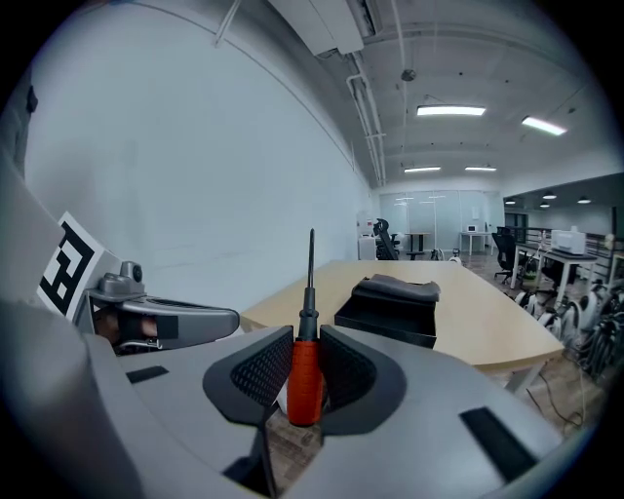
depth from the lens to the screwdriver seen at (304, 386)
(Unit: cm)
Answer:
about 8.4 centimeters
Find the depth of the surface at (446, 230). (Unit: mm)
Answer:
about 3618 millimeters
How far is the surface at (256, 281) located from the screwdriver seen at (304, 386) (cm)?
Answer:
about 58.8 centimeters
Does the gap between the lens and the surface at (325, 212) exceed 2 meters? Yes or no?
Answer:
no
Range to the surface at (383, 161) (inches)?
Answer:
about 121.5 inches
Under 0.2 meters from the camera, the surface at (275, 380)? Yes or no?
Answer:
yes
